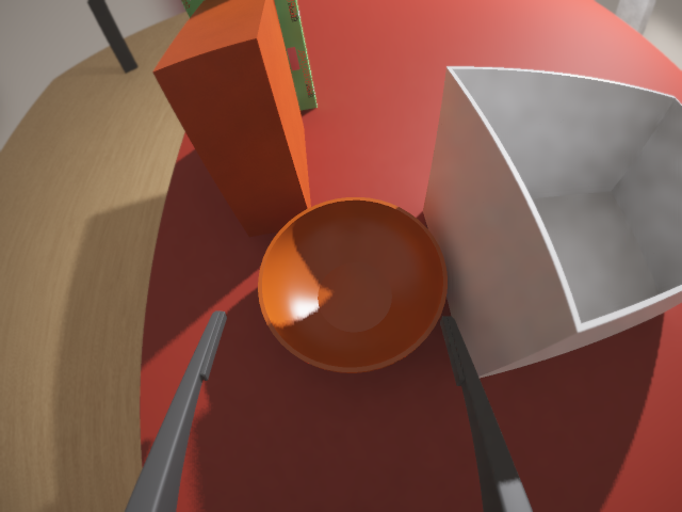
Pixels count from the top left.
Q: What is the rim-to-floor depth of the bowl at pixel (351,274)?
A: roughly 0.031 meters
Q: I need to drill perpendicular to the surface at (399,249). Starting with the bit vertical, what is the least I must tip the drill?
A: roughly 41 degrees
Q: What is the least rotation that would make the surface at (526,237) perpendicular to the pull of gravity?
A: roughly 90 degrees
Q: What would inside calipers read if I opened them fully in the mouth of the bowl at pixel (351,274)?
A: roughly 0.092 meters
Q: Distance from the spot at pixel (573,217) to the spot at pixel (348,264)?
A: roughly 0.175 meters
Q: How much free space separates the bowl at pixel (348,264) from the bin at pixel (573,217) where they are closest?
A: roughly 0.006 meters
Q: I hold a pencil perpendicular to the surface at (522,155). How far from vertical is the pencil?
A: roughly 90 degrees
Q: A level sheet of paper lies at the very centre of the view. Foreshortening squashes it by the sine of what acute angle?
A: roughly 62 degrees
